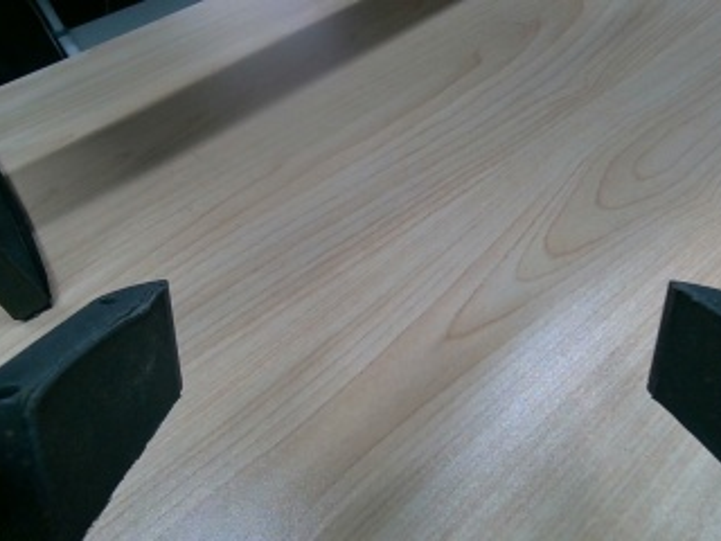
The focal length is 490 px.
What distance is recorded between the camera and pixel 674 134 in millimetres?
191

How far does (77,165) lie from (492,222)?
0.710 ft

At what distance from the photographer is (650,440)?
0.119m

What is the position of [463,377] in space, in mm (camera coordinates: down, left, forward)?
(30, -29, 139)

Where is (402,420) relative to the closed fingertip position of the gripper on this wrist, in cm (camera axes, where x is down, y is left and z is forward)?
(3.3, -0.1, 2.0)

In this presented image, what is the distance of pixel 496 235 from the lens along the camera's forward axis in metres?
0.171

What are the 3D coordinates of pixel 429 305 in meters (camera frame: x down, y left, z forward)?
(0.011, -0.022, 0.157)

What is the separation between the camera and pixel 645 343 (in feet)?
0.446

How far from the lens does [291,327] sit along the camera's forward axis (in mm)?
161

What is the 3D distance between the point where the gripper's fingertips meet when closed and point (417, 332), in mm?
40

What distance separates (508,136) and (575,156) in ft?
0.097

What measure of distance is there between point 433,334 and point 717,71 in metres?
0.184

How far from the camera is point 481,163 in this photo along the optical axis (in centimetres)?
19.9

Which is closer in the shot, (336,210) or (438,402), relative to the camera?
(438,402)

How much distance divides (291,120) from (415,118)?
64 millimetres

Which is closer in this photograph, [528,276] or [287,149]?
[528,276]

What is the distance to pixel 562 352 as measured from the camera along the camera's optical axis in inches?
5.45

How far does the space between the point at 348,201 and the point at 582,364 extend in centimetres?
10.6

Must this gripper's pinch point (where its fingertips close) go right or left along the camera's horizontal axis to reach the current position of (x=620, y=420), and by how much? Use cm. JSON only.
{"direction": "right", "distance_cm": 5.6}

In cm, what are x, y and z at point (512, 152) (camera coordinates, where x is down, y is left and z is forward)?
(-4.9, -6.2, 20.0)

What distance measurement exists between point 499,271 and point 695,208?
0.234ft

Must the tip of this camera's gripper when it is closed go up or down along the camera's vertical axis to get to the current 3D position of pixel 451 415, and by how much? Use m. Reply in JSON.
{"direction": "down", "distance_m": 0.032}

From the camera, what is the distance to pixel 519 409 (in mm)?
130

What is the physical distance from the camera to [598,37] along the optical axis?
0.249 meters

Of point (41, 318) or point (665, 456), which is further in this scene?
point (41, 318)
